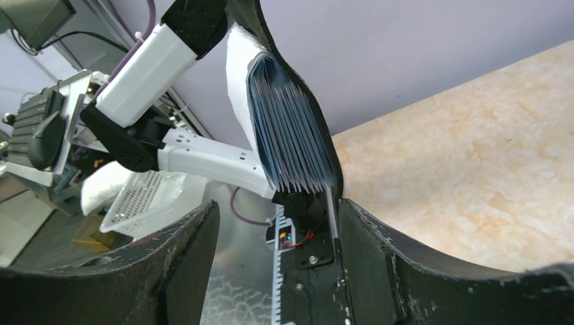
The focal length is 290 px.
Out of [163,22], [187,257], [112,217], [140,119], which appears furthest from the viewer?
[112,217]

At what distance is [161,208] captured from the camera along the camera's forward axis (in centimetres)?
70.1

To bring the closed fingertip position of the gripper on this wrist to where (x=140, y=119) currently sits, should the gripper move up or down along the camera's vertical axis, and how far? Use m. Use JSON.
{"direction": "up", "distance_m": 0.090}

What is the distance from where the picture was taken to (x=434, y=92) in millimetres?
729

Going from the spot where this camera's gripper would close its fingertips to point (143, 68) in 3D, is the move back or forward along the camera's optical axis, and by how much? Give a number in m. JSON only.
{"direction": "forward", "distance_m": 0.212}

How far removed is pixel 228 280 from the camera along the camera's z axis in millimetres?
566

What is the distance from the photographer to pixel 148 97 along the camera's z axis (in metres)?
0.390

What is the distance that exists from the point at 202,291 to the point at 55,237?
3.939 metres

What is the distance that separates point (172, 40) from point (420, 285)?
35.2cm

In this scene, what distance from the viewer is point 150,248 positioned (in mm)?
83

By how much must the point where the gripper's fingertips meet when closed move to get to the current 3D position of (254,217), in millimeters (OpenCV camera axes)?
(-71, 100, 516)

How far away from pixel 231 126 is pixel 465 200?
1.883 feet

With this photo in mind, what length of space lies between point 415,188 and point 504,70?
357 mm

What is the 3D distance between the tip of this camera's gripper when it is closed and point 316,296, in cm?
37.1

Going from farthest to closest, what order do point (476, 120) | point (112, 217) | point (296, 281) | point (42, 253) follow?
point (42, 253) → point (112, 217) → point (476, 120) → point (296, 281)

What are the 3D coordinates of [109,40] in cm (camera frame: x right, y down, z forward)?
(-38.5, -26.8, 62.9)

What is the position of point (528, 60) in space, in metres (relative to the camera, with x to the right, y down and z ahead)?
(0.513, -0.220, 0.613)

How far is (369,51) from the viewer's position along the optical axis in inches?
26.31

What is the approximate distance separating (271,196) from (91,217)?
261.0cm

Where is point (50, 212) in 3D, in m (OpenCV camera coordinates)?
(-3.022, 0.610, 3.692)

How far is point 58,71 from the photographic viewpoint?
2976mm

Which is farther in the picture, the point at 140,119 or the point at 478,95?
the point at 478,95

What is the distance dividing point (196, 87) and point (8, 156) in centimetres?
47.4

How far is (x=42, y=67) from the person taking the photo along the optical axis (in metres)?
2.990

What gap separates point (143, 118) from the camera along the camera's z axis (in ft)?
1.491

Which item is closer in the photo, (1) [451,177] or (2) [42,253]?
(1) [451,177]

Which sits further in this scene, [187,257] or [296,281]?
[296,281]
